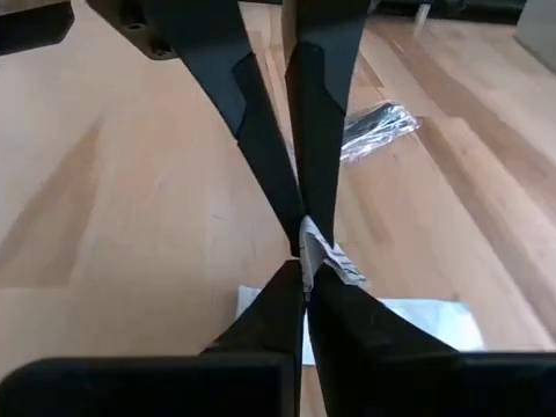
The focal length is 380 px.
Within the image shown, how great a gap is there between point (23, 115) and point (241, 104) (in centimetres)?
18.3

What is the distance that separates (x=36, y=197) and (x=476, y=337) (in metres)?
0.192

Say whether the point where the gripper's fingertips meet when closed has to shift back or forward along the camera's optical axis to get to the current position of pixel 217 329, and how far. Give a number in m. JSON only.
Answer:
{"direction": "forward", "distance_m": 0.022}

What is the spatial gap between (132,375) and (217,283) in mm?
112

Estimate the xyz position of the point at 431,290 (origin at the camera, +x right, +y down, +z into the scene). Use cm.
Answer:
(6.3, 3.3, 15.5)

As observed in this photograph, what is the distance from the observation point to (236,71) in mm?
87

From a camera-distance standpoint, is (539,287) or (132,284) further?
(539,287)

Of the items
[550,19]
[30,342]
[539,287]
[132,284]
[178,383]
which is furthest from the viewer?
[550,19]

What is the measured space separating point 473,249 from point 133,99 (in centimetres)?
21.1

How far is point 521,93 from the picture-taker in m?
0.311

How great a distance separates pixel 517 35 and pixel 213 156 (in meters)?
0.394

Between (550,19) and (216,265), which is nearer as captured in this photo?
(216,265)

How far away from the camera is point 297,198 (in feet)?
0.323

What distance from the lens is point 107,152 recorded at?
0.638 feet

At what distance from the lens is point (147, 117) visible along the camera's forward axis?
0.729ft

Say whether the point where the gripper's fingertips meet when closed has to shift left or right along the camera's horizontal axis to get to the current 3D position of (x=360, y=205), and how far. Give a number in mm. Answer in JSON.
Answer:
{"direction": "right", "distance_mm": 33}

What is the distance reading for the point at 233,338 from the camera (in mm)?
62

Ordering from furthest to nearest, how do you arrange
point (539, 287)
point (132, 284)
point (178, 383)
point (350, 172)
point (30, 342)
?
point (350, 172)
point (539, 287)
point (132, 284)
point (30, 342)
point (178, 383)

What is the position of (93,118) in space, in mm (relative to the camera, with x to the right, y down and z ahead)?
(-107, -52, 214)

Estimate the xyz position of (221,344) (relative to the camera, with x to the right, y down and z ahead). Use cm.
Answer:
(-0.9, 2.2, 6.0)

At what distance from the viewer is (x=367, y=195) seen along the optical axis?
194 millimetres

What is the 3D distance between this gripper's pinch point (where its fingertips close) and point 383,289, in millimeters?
57

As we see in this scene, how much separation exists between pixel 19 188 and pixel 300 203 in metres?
0.143

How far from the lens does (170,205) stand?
0.172 metres

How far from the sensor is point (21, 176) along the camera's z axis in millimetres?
174

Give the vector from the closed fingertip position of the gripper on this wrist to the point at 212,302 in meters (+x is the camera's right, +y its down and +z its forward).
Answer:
(-0.033, 0.016, 0.029)

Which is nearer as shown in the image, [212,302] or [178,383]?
[178,383]
